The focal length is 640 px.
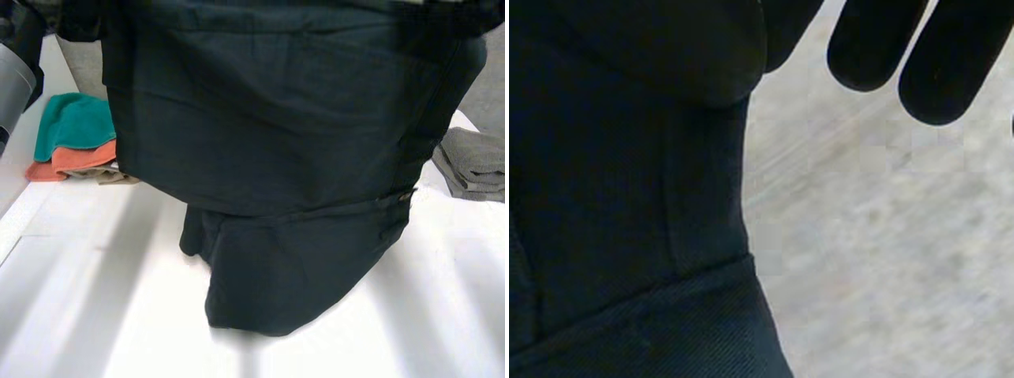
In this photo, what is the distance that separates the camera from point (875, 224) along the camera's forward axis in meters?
0.716

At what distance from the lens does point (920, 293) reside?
0.688 m

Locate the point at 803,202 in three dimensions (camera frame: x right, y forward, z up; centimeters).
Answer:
(5.0, 75.2, -1.5)

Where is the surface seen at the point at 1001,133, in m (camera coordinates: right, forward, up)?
(0.263, 0.674, 0.060)

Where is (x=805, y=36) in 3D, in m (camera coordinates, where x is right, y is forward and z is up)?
(0.054, 0.778, 0.188)

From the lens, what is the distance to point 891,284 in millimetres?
702

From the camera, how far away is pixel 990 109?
2.240 feet

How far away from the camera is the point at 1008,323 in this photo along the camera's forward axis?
651mm

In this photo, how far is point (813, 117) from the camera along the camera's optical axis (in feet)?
2.495

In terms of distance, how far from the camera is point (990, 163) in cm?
67.6

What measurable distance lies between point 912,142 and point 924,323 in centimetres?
20.0

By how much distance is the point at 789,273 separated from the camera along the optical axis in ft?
2.455

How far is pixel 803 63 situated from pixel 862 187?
0.170m

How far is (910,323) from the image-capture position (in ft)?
2.259
